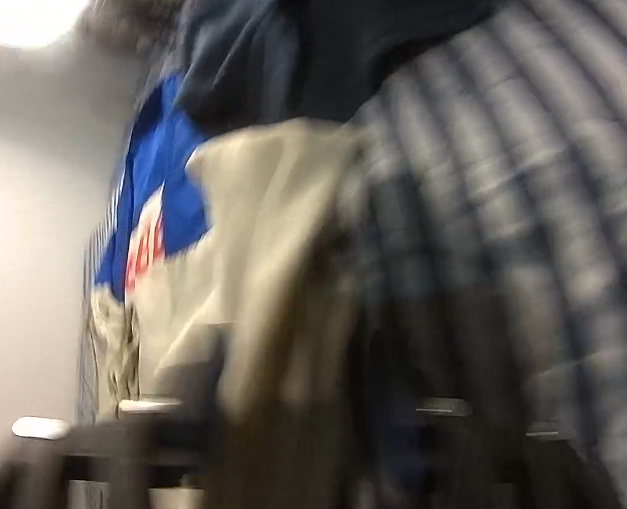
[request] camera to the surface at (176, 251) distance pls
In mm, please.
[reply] 306
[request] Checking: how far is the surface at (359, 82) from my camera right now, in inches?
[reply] 7.5
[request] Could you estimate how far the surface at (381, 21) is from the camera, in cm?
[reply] 16.4
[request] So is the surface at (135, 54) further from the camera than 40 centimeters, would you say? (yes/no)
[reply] Yes.
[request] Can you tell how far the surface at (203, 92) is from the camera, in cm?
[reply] 24.3
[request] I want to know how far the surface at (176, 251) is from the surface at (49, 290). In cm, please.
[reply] 53.9
